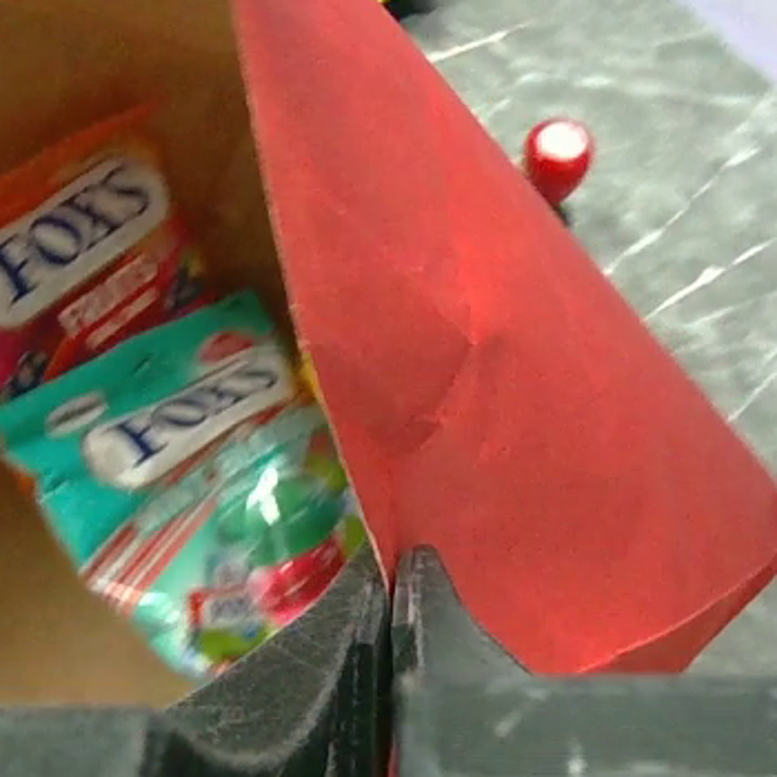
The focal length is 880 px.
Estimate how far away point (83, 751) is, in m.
0.03
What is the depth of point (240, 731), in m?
0.07
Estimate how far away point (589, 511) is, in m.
0.20
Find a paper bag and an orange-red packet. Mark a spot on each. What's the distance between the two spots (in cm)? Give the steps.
Paper bag: at (522, 436), depth ≈ 17.9 cm
Orange-red packet: at (69, 258), depth ≈ 31.9 cm
Difference across the image ≈ 16.6 cm
Depth difference = 31.9 − 17.9 = 14.0 cm
Straight-line distance = √(difference across the image² + depth difference²) = √(16.6² + 14.0²) = 21.7 cm
